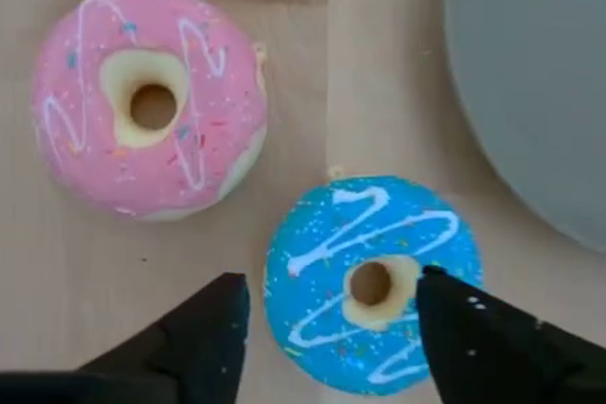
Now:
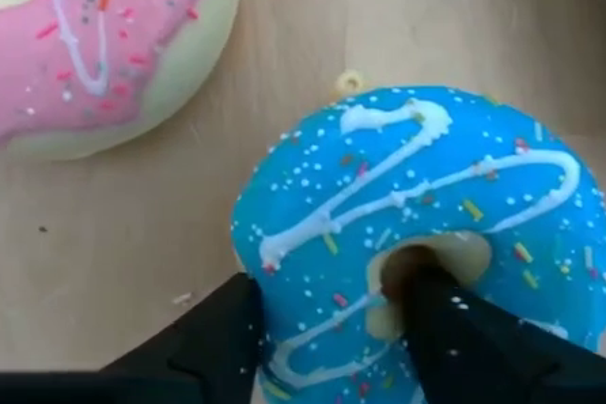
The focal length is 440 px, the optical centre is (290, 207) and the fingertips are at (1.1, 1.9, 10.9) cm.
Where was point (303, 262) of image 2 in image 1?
[311, 272]
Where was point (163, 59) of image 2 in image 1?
[230, 171]
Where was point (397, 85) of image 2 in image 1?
[362, 175]
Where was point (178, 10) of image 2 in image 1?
[239, 146]
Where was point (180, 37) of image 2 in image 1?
[239, 158]
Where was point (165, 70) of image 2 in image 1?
[230, 176]
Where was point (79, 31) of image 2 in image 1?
[189, 160]
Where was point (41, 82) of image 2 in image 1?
[168, 186]
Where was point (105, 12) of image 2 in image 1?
[202, 150]
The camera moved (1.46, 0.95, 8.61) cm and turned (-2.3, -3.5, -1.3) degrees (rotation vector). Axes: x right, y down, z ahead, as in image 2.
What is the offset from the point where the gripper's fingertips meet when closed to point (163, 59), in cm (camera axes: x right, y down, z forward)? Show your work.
Same point in image 1: (230, 171)
Lens distortion: small
Corrected for the turn = (230, 171) rotated by (2.3, 3.5, 1.3) degrees = (258, 152)
Disparity in x = 258 - 163 = 95 px
Pixels from centre = 258 - 290 = -32 px
Depth = (focal length * move right - pixels from centre * move ahead) / disparity = (440 * 1.46 - (-32) * 8.61) / 95 = (642.4 - (-275.52)) / 95 = 917.92 / 95 = 9.7 cm
Right of the camera = (x - centre x) * depth / focal length = (163 - 290) * 9.7 / 440 = -2.8 cm
Down from the camera = (y - centre y) * depth / focal length = (59 - 207) * 9.7 / 440 = -3.3 cm
From the fingertips = (right, down, depth) - fingertips = (-2.8, -3.3, 9.7) - (1.1, 1.9, 10.9) = (-3.9, -5.2, -1.2) cm
Is that point where the fingertips would close? no
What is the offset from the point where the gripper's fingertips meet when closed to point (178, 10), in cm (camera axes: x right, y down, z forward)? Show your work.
Same point in image 1: (239, 146)
Lens distortion: small
Corrected for the turn = (239, 146) rotated by (2.3, 3.5, 1.3) degrees = (267, 127)
Disparity in y = 127 - 10 = 117 px
Pixels from centre = 127 - 207 = -80 px
Depth = (focal length * move down - pixels from centre * move ahead) / disparity = (440 * 0.95 - (-80) * 8.61) / 117 = (418 - (-688.8)) / 117 = 1106.8 / 117 = 9.5 cm
Right of the camera = (x - centre x) * depth / focal length = (178 - 290) * 9.5 / 440 = -2.4 cm
Down from the camera = (y - centre y) * depth / focal length = (10 - 207) * 9.5 / 440 = -4.3 cm
From the fingertips = (right, down, depth) - fingertips = (-2.4, -4.3, 9.5) - (1.1, 1.9, 10.9) = (-3.5, -6.2, -1.4) cm
Is that point where the fingertips would close? no
